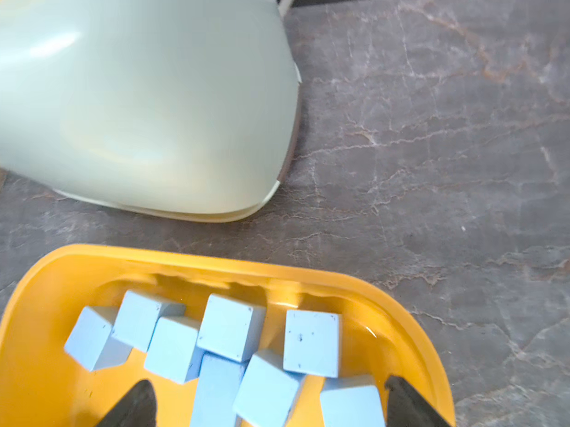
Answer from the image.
Going by depth from the camera, is point (188, 305) the nearer one relative to point (183, 38)? Answer yes or no.
No
Looking at this photo, what's the depth of point (559, 3)?
0.216 m
Taking depth into account, what's the distance between point (559, 3) and point (423, 287)?
0.199 m
Estimate the camera's range to point (501, 142).
0.202 m
Please tell me whether point (286, 385) or point (488, 52) is farther from the camera.
Point (488, 52)
From where this photo was taken, how far away is point (423, 287)?
0.192 m
Give me the direct distance from point (286, 385) to point (183, 38).
0.159 m
Estimate the distance that separates point (488, 52) and point (188, 305).
0.266 m
